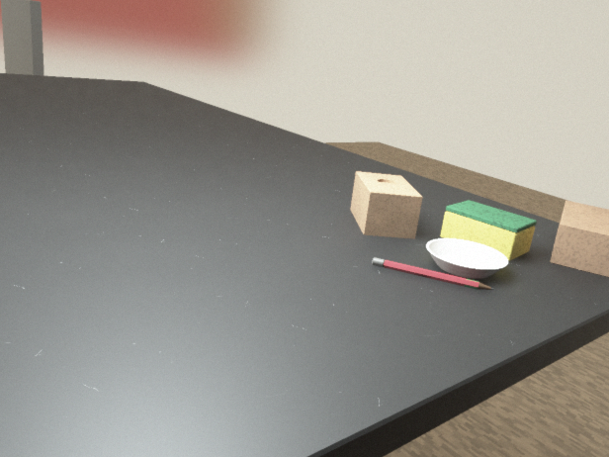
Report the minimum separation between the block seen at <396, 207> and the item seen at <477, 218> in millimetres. About 35 mm.
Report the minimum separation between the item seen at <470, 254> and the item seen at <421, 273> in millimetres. About 11 mm.
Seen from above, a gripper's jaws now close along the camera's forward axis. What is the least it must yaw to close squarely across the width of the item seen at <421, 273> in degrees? About 21°.
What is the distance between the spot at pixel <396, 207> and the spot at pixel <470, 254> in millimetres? About 98 mm.
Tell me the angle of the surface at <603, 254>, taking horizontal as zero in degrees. About 90°.
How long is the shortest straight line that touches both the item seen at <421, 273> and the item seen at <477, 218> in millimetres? About 102 mm.
